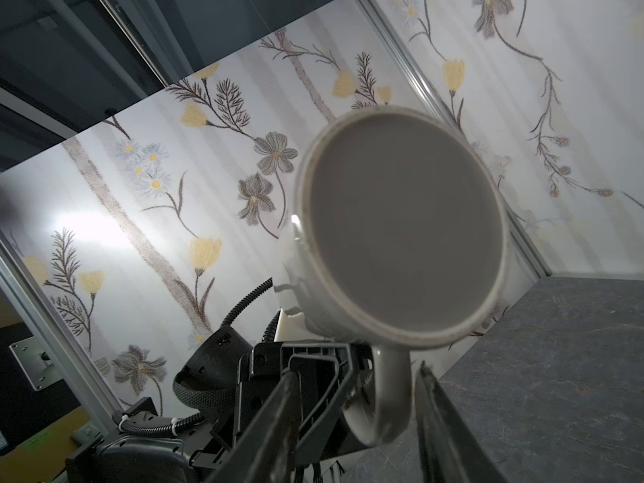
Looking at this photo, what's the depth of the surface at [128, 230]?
Approximately 679 mm
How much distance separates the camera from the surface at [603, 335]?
Approximately 431 mm
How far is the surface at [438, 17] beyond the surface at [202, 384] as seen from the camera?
Approximately 348 mm
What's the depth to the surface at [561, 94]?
Approximately 465 mm
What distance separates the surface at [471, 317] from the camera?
Approximately 76 mm
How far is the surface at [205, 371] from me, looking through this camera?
Approximately 253 mm
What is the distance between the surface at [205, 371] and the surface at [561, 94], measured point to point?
Approximately 706 mm
